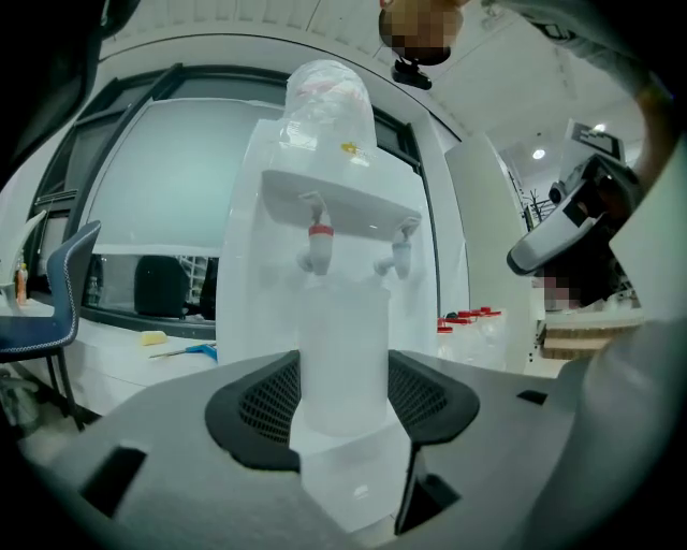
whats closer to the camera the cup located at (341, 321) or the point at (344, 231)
cup located at (341, 321)

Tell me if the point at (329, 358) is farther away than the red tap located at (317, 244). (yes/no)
no

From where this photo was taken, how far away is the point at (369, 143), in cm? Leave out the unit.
22.0

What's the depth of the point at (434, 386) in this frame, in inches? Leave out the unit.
2.0

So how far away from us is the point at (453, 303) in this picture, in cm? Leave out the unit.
109.8

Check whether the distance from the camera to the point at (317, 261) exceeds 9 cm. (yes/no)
yes

